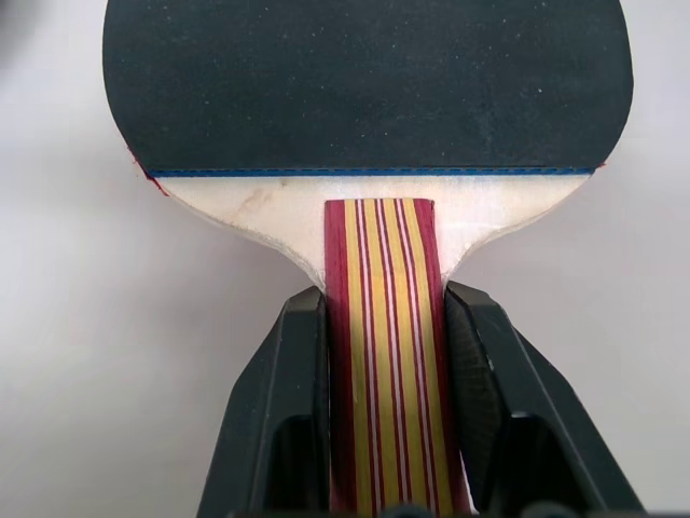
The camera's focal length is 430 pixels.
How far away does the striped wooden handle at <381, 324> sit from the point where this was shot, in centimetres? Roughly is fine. About 8 cm.
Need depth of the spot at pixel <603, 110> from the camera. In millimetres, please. The camera is 106 mm from the spot at pixel <603, 110>.
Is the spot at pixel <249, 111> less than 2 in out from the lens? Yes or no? no
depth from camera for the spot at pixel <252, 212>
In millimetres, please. I'd say 96 mm.
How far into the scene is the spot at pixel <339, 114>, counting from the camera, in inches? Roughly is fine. It's roughly 4 in from the lens.
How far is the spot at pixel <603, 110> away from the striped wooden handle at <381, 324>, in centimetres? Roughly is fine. About 8 cm.
